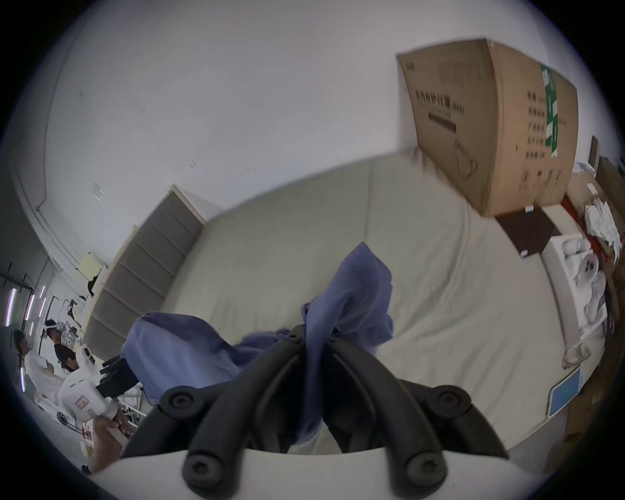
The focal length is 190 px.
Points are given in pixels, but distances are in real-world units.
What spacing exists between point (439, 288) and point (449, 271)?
54 mm

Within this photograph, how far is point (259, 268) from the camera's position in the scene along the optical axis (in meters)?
0.637

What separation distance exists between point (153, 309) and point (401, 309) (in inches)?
45.36

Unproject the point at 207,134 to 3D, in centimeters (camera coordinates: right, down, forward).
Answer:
(-58.6, -64.8, 79.6)

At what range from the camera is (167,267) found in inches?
35.00

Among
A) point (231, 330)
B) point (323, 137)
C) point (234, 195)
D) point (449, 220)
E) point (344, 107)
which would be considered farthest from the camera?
point (234, 195)

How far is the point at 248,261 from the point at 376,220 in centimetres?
49.3

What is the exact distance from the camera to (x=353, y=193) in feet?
2.316

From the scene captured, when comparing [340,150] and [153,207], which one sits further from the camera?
[153,207]

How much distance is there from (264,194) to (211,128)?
0.514m

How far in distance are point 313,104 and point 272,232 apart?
0.642 meters

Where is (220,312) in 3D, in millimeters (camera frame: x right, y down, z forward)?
(-321, 216, 575)

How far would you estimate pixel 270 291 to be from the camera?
21.60 inches

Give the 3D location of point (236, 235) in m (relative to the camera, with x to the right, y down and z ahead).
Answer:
(-0.379, -0.072, 0.873)

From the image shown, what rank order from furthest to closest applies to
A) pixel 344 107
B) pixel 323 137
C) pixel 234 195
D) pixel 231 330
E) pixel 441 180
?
pixel 234 195 > pixel 323 137 > pixel 344 107 > pixel 441 180 > pixel 231 330

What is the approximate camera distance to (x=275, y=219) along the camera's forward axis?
0.811 metres

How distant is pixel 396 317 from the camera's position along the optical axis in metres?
0.358

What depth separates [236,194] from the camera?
43.55 inches

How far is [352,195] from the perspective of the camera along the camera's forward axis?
700 millimetres

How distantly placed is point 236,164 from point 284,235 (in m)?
0.611

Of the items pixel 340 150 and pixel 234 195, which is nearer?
pixel 340 150

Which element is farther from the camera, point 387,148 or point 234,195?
point 234,195

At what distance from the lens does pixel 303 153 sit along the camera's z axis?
0.898m
